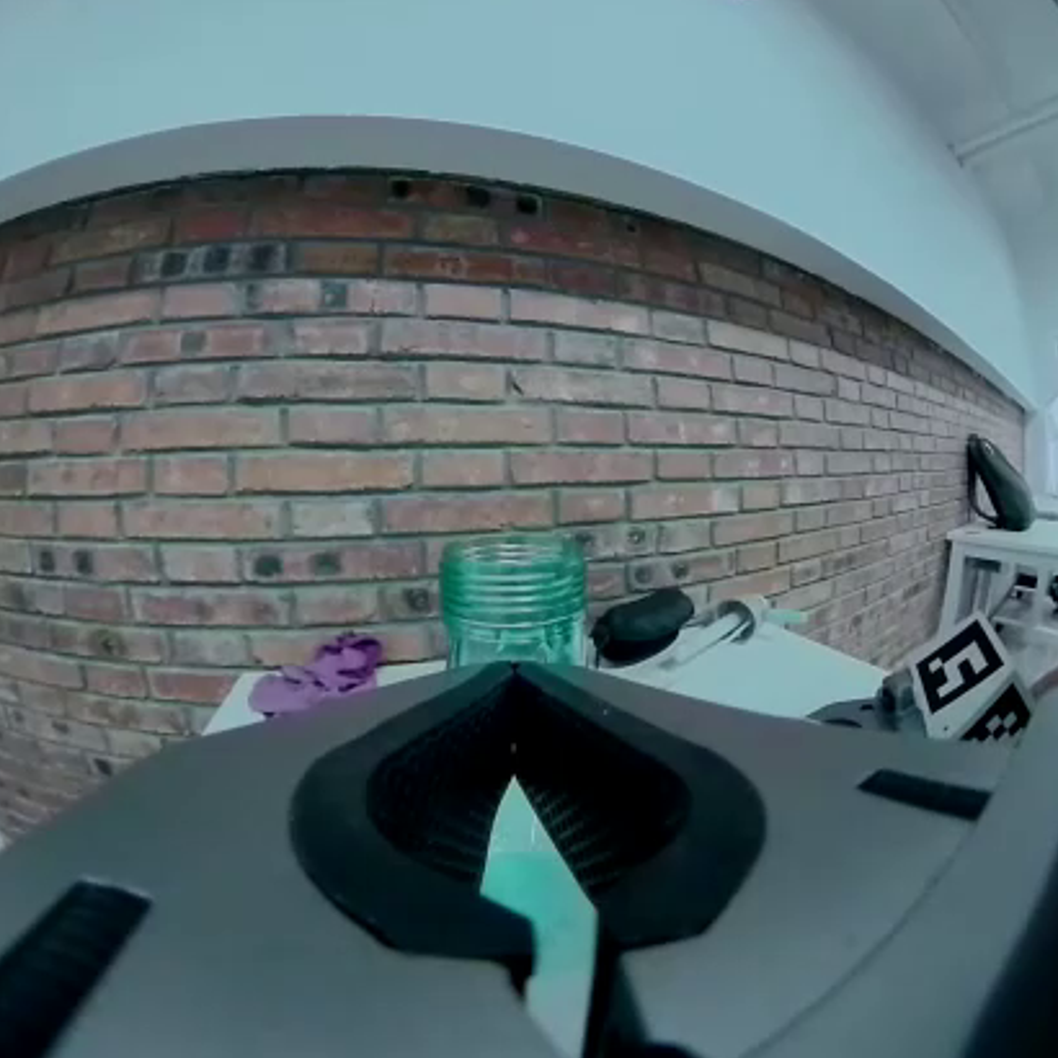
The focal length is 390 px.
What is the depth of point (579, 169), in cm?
44.2
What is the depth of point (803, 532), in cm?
70.8
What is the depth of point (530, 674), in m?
0.103
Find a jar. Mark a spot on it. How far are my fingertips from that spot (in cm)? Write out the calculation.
Where the fingertips would meet: pixel (534, 657), depth ~ 11.0 cm
Jar: pixel (514, 592), depth ~ 14.7 cm
Forward = object depth - fingertip depth = 14.7 - 11.0 = 3.7 cm
Right of the fingertips ~ -0.5 cm
Down from the fingertips ~ -0.9 cm
Straight-line distance = sqrt(forward**2 + right**2 + down**2) = sqrt(3.7**2 + (-0.5)**2 + (-0.9)**2) = 3.8 cm
